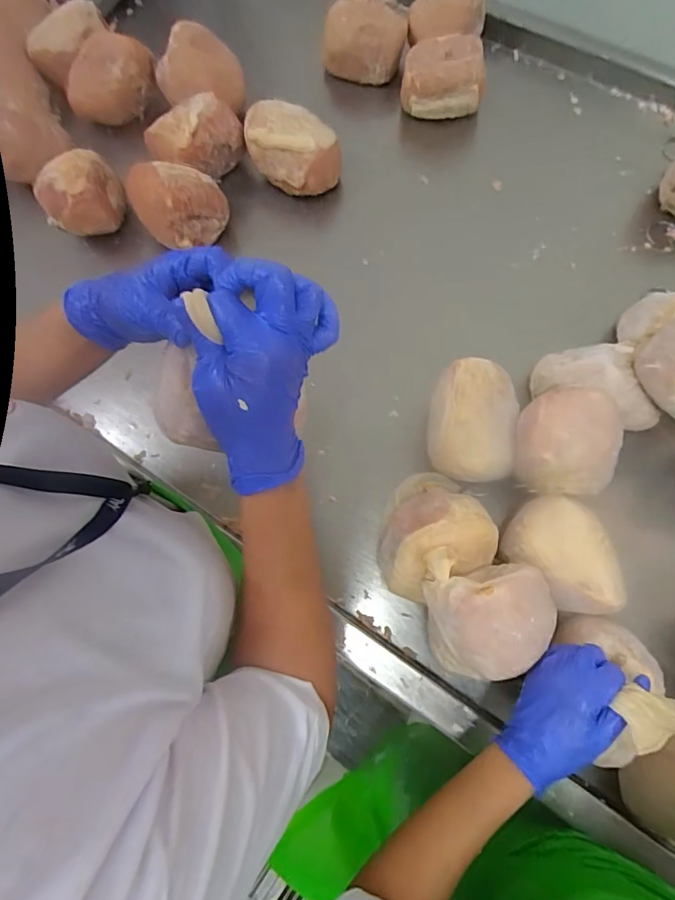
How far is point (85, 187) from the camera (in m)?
0.695
